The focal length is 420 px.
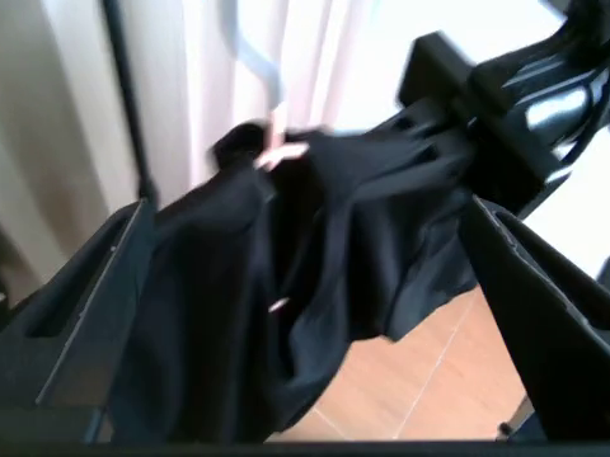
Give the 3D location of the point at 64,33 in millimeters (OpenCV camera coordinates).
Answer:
(-356, -288, 590)

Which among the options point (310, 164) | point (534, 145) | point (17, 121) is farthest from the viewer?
point (17, 121)

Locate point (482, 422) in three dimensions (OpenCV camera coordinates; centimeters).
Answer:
(54.8, 60.3, 132.3)

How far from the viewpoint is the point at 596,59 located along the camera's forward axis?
0.244m

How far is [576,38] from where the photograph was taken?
24.5 centimetres

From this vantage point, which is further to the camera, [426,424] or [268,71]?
[426,424]

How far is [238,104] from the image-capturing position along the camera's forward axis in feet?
3.360

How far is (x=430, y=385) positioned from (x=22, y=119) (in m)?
1.329

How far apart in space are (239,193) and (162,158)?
33.42 inches

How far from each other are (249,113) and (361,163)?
943 mm

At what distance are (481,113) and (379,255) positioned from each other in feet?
0.333

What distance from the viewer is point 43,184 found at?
0.747m

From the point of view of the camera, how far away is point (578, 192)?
1.251 meters

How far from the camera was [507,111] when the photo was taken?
22.3cm

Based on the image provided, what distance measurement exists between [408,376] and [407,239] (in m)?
1.308

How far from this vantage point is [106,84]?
2.362 feet

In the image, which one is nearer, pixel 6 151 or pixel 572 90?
pixel 572 90

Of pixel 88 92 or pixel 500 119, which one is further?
pixel 88 92

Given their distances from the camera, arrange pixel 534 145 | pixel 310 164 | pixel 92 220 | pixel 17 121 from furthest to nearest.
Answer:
1. pixel 92 220
2. pixel 17 121
3. pixel 534 145
4. pixel 310 164

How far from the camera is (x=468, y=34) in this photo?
1.183 m

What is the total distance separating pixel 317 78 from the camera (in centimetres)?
124.4

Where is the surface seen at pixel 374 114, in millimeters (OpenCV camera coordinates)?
(246, -412, 1523)

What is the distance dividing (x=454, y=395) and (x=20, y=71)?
1.421m
